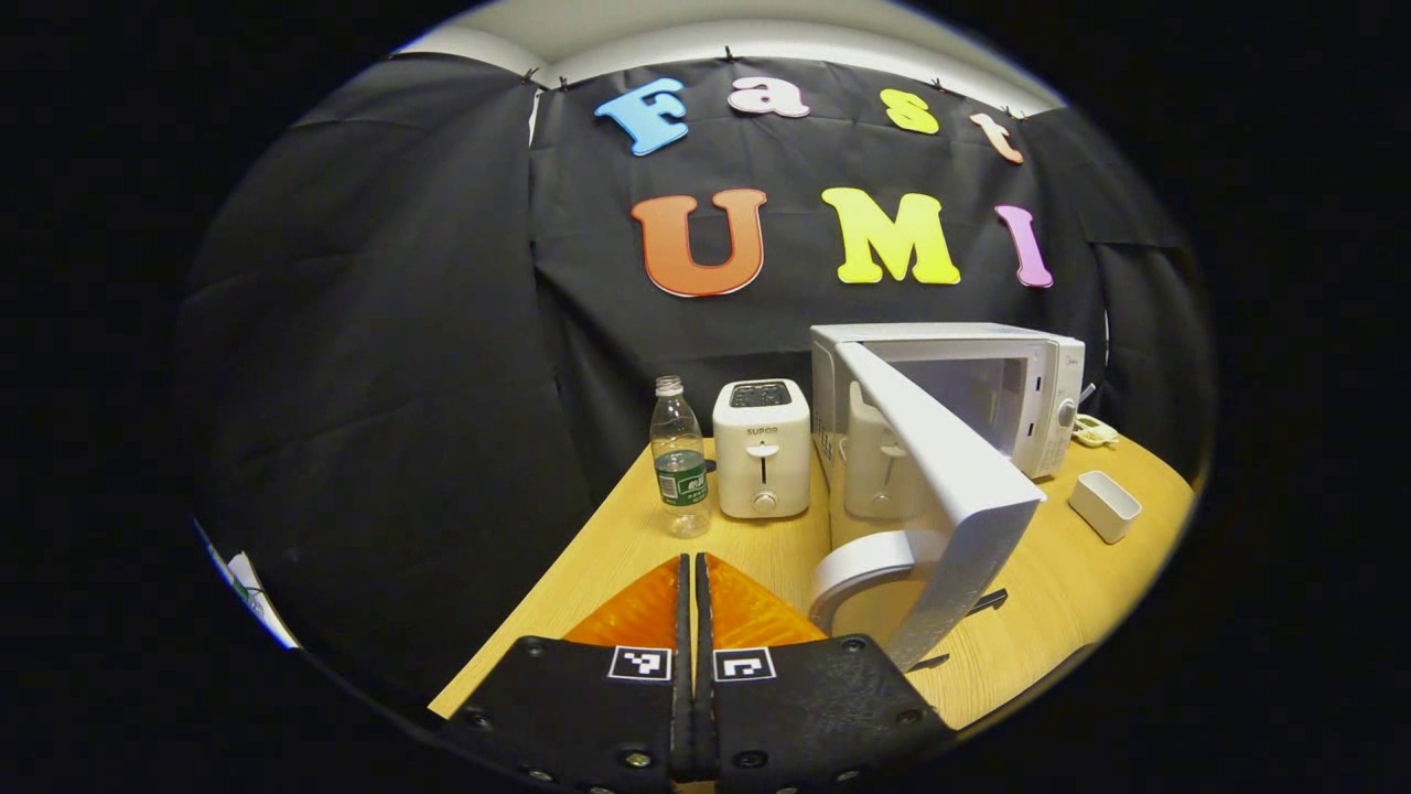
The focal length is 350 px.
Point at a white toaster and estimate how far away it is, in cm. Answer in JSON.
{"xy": [762, 409], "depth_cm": 41.3}
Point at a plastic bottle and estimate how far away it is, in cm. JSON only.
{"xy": [678, 448], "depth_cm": 37.5}
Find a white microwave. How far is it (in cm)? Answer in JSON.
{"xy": [928, 453], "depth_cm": 10.7}
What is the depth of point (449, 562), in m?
0.498
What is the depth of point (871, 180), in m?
0.645
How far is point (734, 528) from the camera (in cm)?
41.5
